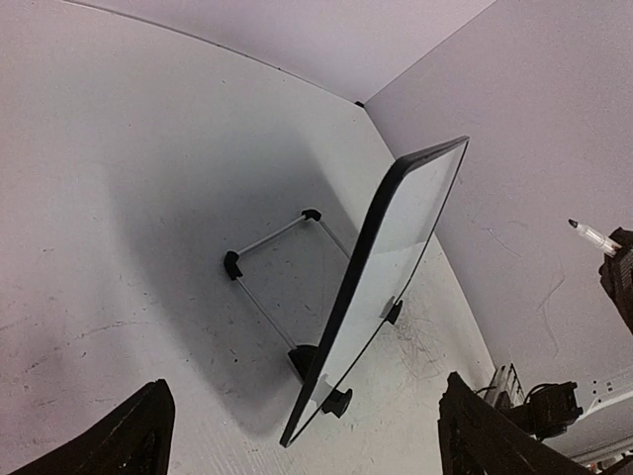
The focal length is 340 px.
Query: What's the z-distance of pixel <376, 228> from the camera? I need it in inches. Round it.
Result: 5 inches
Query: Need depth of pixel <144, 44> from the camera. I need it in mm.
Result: 350 millimeters
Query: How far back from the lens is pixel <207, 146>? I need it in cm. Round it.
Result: 34 centimeters
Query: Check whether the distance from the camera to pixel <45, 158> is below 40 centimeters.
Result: yes
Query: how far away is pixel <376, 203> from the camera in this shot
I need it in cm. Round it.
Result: 12 centimeters
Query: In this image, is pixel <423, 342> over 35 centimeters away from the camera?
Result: yes
